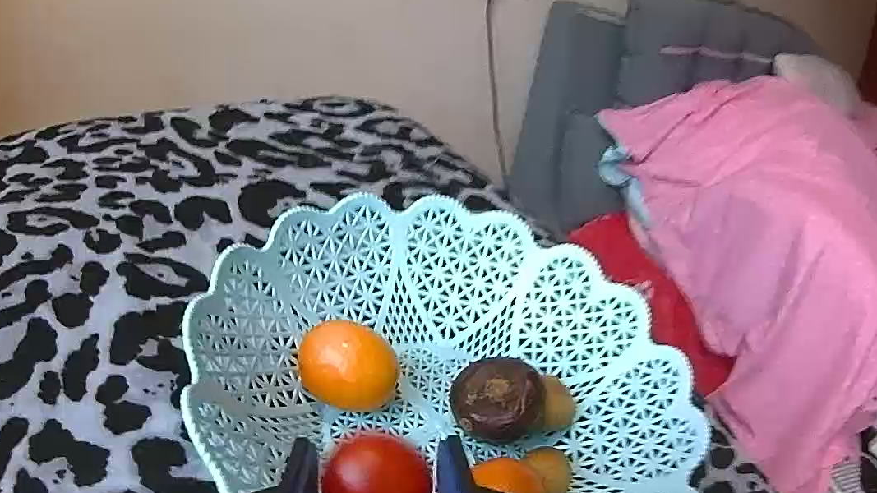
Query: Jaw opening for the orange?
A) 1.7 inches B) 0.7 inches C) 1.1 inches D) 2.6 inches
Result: A)
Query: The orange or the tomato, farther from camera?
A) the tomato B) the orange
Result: B)
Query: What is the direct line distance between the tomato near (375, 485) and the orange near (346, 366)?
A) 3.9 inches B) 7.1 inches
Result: A)
